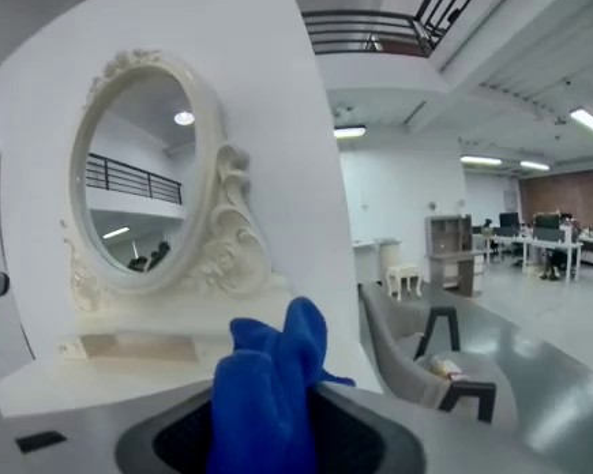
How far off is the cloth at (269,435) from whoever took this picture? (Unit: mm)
56 millimetres from the camera.
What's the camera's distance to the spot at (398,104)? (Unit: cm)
Looks like 276.7 centimetres.
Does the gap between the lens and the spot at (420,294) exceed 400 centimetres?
no
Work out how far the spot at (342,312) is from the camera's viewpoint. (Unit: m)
I'd estimate 0.444 metres.
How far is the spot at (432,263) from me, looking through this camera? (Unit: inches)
The camera is 120.9 inches from the spot at (432,263).
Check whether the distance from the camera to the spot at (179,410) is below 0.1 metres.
yes
